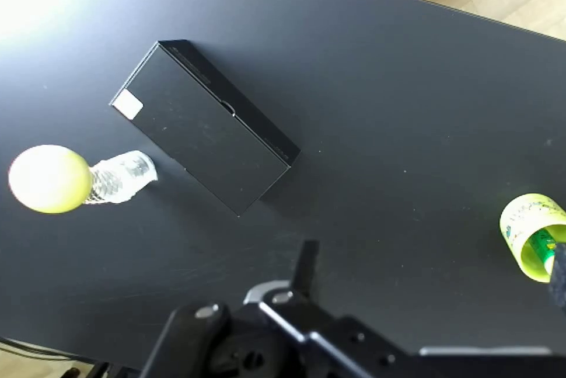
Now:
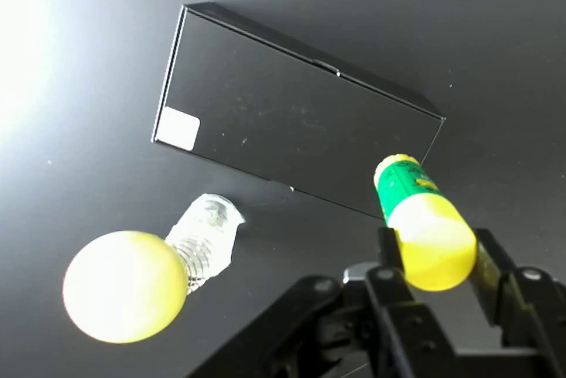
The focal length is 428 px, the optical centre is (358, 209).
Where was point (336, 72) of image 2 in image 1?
[233, 113]
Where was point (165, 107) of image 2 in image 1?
[125, 89]
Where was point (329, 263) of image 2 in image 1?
[204, 233]
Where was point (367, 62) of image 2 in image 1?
[271, 114]
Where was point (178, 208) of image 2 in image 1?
[116, 152]
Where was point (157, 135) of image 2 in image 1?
[114, 103]
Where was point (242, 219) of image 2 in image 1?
[156, 178]
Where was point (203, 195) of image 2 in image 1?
[137, 151]
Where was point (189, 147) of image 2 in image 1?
[131, 118]
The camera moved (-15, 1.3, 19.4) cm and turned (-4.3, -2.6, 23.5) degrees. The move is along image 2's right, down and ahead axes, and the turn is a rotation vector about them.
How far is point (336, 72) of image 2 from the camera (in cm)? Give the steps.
Match in image 1: (233, 113)
Lens distortion: small
Corrected for the turn = (233, 113) rotated by (4.3, 2.6, -23.5) degrees = (217, 136)
Disparity in x = 217 − 336 = -119 px
Pixels from centre = 217 − 358 = -141 px
Depth = (focal length × move right − pixels from centre × move ahead) ÷ disparity = (428 × (-15) − (-141) × 19.4) ÷ (-119) = (-6420 − (-2735.4)) ÷ (-119) = -3684.6 ÷ (-119) = 31.0 cm
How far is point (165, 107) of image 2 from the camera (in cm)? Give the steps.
Match in image 1: (125, 89)
Lens distortion: small
Corrected for the turn = (125, 89) rotated by (4.3, 2.6, -23.5) degrees = (112, 157)
Disparity in x = 112 − 165 = -53 px
Pixels from centre = 112 − 358 = -246 px
Depth = (focal length × move right − pixels from centre × move ahead) ÷ disparity = (428 × (-15) − (-246) × 19.4) ÷ (-53) = (-6420 − (-4772.4)) ÷ (-53) = -1647.6 ÷ (-53) = 31.1 cm
